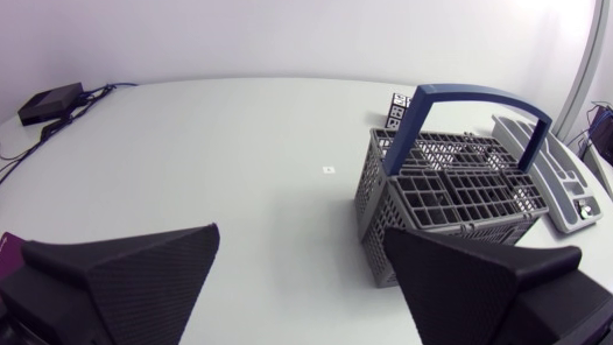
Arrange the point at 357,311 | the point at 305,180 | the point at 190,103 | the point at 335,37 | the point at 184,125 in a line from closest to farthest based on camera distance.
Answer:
the point at 357,311 < the point at 305,180 < the point at 184,125 < the point at 190,103 < the point at 335,37

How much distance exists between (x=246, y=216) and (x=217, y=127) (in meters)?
0.224

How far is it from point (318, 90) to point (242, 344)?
1.881 ft

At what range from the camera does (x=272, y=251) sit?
11.97 inches

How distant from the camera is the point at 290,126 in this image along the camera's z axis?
505mm

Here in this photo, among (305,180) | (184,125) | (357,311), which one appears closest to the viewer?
(357,311)

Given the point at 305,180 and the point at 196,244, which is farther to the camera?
the point at 305,180

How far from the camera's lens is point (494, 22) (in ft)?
1.984

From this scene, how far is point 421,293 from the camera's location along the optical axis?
2.95 inches

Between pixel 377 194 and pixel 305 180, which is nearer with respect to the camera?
pixel 377 194

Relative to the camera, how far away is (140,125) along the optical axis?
1.551 feet

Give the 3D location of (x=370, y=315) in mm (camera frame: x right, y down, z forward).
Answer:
(69, 156, 252)

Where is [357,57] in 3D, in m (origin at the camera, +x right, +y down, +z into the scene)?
(0.143, -0.320, 0.680)

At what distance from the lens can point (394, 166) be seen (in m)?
0.230

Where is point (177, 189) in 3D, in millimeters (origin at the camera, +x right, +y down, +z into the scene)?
(-191, 26, 360)

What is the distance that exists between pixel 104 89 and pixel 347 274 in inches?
30.24

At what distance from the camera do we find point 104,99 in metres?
0.555

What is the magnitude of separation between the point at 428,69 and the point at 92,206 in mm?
908

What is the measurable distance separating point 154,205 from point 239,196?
12.7cm

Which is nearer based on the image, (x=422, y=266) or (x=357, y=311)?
(x=422, y=266)

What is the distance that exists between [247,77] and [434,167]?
1.898ft

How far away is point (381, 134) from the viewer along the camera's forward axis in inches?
11.81

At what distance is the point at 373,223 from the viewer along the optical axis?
28.4 cm
